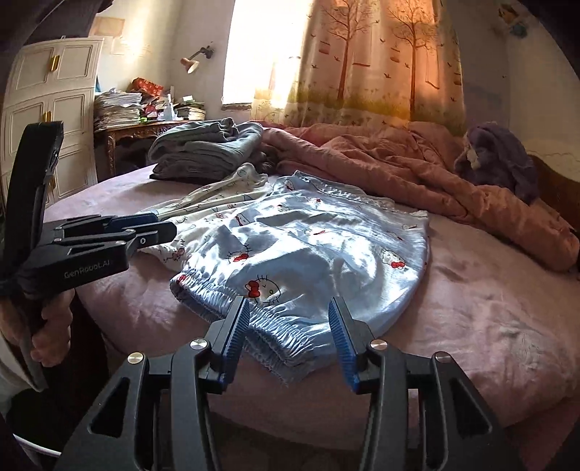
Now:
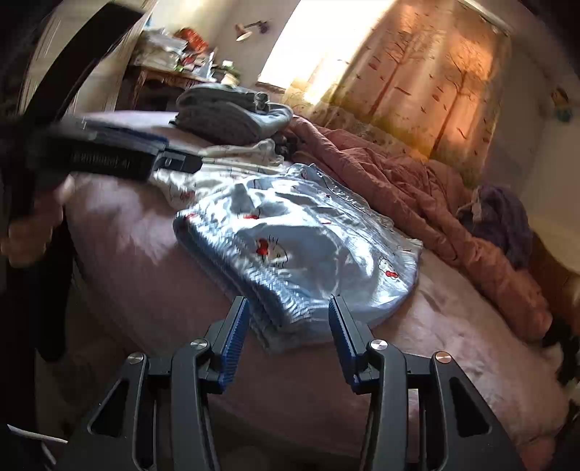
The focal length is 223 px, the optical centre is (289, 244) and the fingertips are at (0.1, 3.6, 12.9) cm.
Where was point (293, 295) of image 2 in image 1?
[291, 329]
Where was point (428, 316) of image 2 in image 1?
[448, 293]
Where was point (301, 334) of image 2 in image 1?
[308, 362]
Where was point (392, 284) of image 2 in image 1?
[400, 275]
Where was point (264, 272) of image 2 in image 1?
[259, 314]
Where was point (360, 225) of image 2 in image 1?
[357, 220]
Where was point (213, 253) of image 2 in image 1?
[211, 307]
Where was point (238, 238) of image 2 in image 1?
[228, 288]
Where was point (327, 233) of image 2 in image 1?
[317, 250]
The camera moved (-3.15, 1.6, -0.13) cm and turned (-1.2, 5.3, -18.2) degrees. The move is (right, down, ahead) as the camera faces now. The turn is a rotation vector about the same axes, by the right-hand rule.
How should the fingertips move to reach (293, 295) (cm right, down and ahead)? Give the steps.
Same point in image 1: (291, 329)
Lens distortion: small
Corrected for the turn = (291, 329) rotated by (1.2, -5.3, 18.2) degrees = (245, 318)
Parallax in x = 245 - 293 = -48 px
Pixels from centre = 245 - 289 = -44 px
Depth = (focal length * move right - pixels from centre * move ahead) / parallax = (223 * (-3.15) - (-44) * (-0.13)) / (-48) = (-702.45 - 5.72) / (-48) = -708.17 / (-48) = 14.8 cm
Right of the camera = (x - centre x) * depth / focal length = (293 - 289) * 14.8 / 223 = 0.3 cm
Down from the camera = (y - centre y) * depth / focal length = (295 - 244) * 14.8 / 223 = 3.4 cm
From the fingertips = (right, down, depth) - fingertips = (0.3, 3.4, 14.8) - (0.1, 3.6, 12.9) = (0.2, -0.2, 1.9) cm
Between the fingers? no
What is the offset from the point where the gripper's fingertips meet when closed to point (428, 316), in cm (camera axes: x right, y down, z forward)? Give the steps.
Same point in image 1: (448, 293)
Lens distortion: large, but it has little effect on this depth
Corrected for the turn = (448, 293) rotated by (1.2, -5.3, 18.2) degrees = (398, 327)
Parallax in x = 398 - 428 = -30 px
Pixels from centre = 398 - 289 = 109 px
Depth = (focal length * move right - pixels from centre * move ahead) / parallax = (223 * (-3.15) - 109 * (-0.13)) / (-30) = (-702.45 - (-14.17)) / (-30) = -688.28 / (-30) = 22.9 cm
Right of the camera: about 17.3 cm
Down from the camera: about 9.1 cm
From the fingertips = (right, down, depth) - fingertips = (17.3, 9.1, 22.9) - (0.1, 3.6, 12.9) = (17.2, 5.5, 10.0) cm
Between the fingers? no
